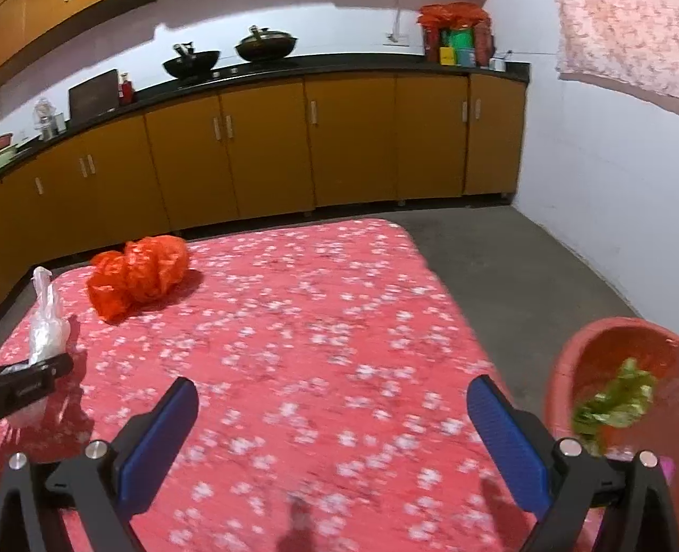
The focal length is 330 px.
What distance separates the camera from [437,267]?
1250 millimetres

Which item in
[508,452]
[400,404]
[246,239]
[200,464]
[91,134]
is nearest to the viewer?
[508,452]

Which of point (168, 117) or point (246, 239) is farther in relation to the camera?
point (168, 117)

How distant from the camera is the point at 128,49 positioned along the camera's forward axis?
4.407 ft

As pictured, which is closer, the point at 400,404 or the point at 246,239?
the point at 400,404

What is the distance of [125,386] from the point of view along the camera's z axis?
8.44 inches

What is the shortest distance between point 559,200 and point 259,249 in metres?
1.568

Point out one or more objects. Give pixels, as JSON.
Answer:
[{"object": "red basin", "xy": [675, 422]}]

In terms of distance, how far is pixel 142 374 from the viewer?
0.744 ft

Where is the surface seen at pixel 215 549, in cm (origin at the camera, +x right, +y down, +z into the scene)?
(-6.6, 14.6, 11.9)

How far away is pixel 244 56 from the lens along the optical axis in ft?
4.390

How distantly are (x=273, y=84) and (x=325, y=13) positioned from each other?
799 millimetres

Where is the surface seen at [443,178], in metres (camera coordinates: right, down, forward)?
(0.546, -0.512, 1.602)

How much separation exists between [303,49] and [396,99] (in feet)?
2.475

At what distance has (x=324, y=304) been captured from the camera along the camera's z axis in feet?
0.957

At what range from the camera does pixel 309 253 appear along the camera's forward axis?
368 millimetres

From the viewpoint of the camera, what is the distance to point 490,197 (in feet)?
5.908

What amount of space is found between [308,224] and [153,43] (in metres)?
1.546
